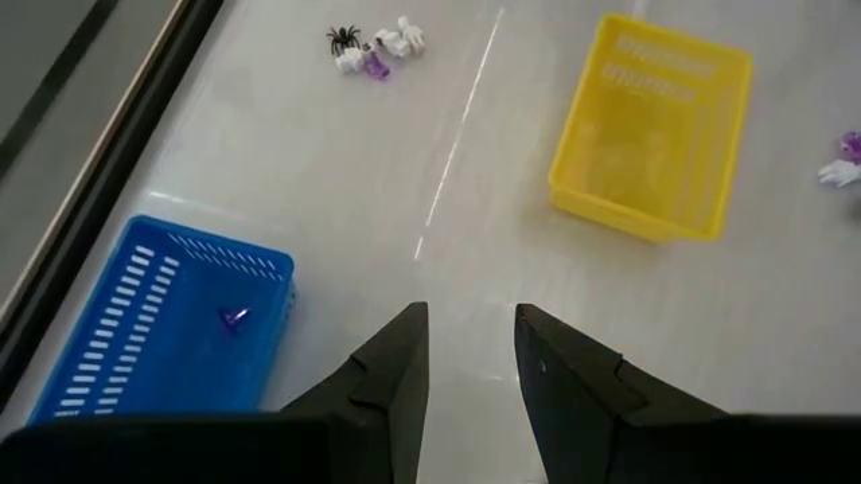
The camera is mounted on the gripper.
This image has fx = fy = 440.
From the gripper camera's point of view, where exactly is the black toy spider? Please answer with x, y, z in cm using the axes x right, y down, z forward.
(-7.8, -18.5, 37.9)
